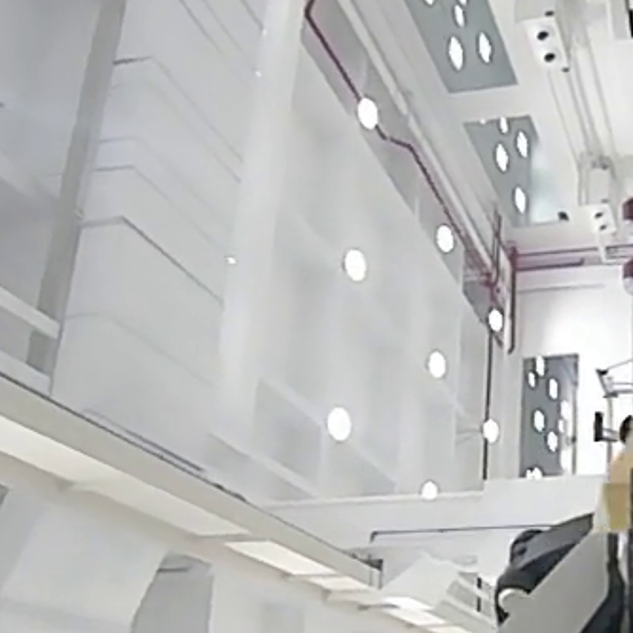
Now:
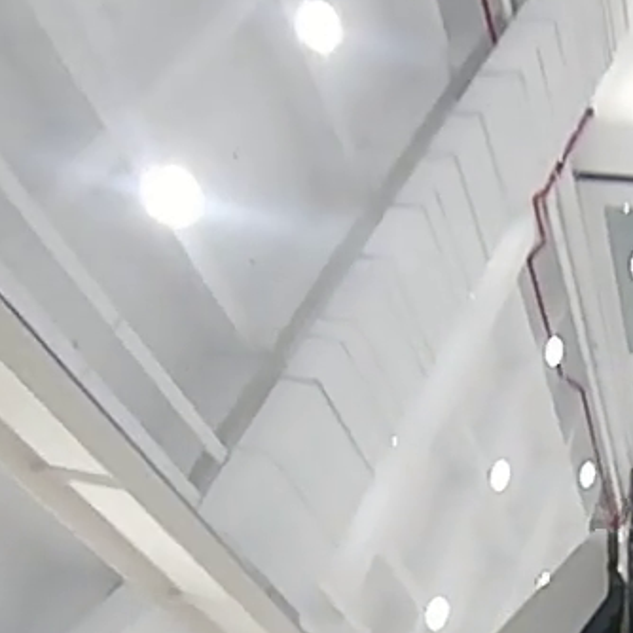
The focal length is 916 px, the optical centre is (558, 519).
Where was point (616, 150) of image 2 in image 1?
out of view
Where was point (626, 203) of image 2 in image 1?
out of view
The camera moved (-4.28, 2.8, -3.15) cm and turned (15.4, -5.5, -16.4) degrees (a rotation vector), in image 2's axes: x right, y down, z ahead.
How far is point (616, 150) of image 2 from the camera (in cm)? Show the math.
Match in image 1: out of view, so can't triangulate
Depth ≈ 546.1 cm
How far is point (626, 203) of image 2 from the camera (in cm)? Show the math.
Match in image 1: out of view, so can't triangulate
Depth ≈ 552.4 cm
